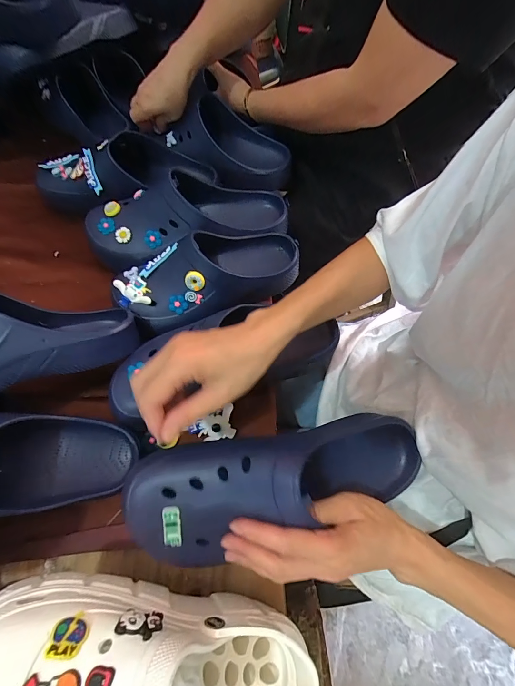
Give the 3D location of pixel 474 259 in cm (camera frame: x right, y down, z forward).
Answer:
(18.2, -7.0, 27.1)

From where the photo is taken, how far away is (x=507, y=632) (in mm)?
256

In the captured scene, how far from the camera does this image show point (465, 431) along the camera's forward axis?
281 millimetres

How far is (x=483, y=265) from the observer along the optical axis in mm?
262

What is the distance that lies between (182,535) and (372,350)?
0.363m

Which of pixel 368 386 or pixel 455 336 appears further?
pixel 368 386

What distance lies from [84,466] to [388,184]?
62.7 cm

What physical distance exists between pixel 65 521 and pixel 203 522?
0.225m

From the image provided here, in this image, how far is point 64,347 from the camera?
0.349 m

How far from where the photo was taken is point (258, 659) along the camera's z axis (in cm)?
26.9

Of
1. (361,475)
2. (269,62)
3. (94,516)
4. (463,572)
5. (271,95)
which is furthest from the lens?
(269,62)

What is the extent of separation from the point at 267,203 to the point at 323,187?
0.132 m

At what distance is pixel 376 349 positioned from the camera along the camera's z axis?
49.7cm

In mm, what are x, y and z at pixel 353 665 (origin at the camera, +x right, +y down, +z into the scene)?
(237, 797, 797)

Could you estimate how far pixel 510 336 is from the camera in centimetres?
22.4

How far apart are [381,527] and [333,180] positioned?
0.534m

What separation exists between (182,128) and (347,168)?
0.968 feet

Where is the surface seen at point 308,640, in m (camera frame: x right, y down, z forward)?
(0.053, 0.308, 0.334)

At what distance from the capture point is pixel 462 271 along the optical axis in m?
0.285

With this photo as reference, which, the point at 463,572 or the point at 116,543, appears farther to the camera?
the point at 116,543

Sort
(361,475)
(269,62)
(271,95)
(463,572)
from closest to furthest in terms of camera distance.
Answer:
1. (463,572)
2. (361,475)
3. (271,95)
4. (269,62)

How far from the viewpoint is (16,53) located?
552 millimetres

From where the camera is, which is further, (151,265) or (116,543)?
(151,265)
